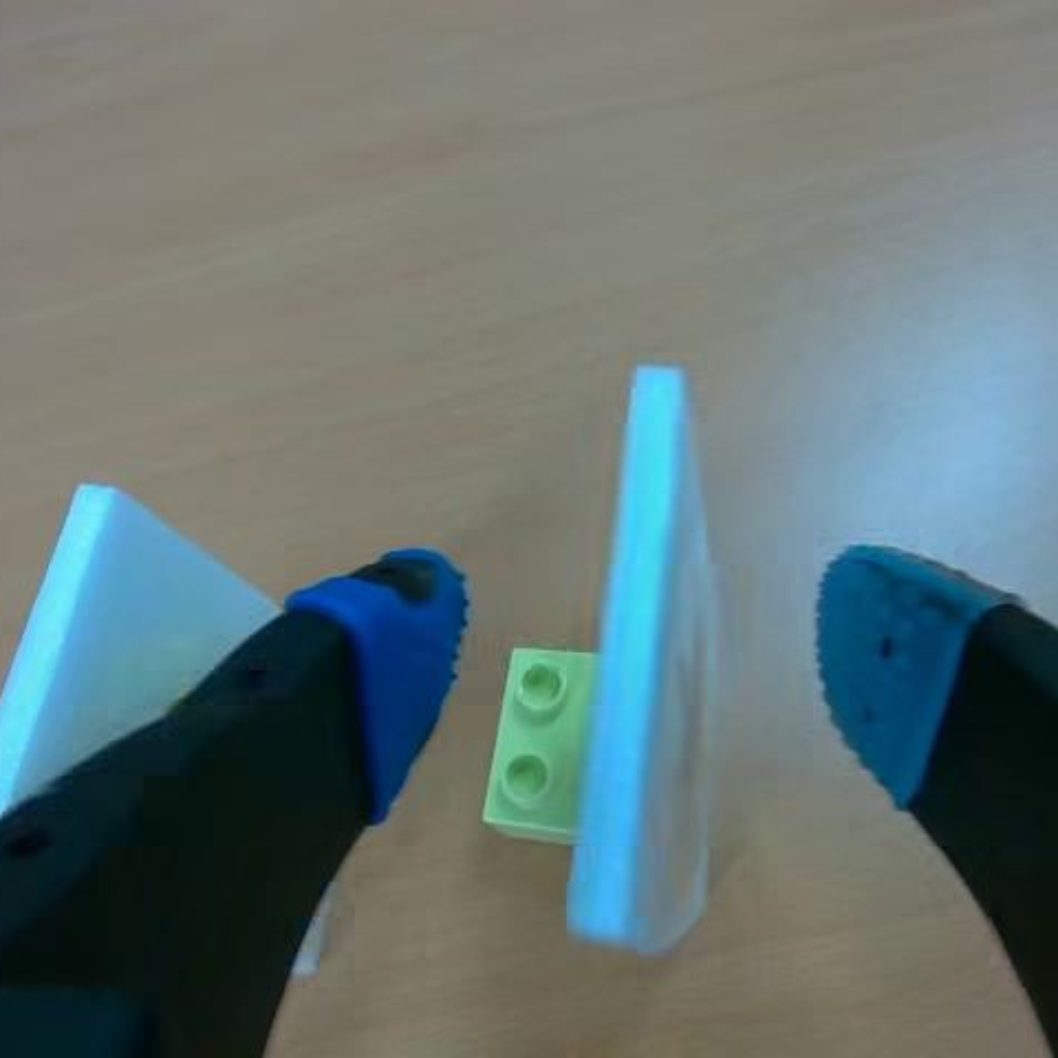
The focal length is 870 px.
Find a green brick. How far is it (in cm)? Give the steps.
Location: (541, 743)
Edge pixels: (527, 839), (553, 651)
Apparent size = sqrt((553 - 527)^2 + (839 - 651)^2) = 190 px
Actual size: about 3.4 cm
Distance from the camera = focal length * actual size / apparent size = 870 * 3.4 / 190 = 15.6 cm
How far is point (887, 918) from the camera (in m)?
0.144
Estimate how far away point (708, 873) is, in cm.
15.1
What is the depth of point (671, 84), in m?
0.235
